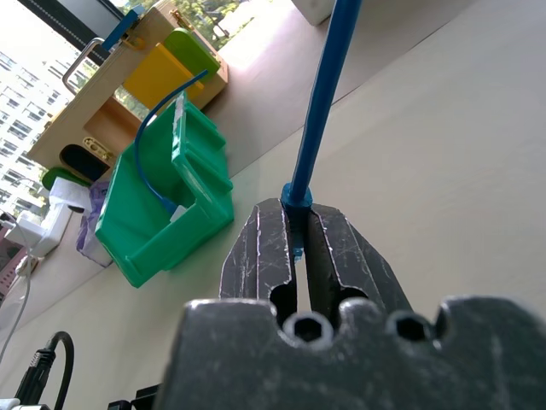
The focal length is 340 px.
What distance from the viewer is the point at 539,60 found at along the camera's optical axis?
0.192 meters

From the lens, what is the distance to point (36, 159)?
0.527 meters

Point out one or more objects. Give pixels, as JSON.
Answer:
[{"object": "blue cable", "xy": [323, 95]}]

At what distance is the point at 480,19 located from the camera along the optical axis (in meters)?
0.240

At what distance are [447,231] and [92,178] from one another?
55.0 centimetres

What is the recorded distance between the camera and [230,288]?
2.49 inches

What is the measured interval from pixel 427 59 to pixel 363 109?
5.9cm

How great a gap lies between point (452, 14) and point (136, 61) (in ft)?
1.204

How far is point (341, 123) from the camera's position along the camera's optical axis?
11.29 inches

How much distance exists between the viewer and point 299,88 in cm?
36.8

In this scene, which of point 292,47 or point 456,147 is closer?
point 456,147

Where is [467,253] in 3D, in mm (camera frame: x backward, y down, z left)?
(-164, 23, -98)

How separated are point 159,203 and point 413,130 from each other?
0.305 meters

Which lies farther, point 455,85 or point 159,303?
point 159,303

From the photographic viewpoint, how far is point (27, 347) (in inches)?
19.60

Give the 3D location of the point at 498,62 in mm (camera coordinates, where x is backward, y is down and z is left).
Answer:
(-210, -90, -146)

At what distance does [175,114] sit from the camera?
0.364 m

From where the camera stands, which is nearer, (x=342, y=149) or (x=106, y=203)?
(x=342, y=149)
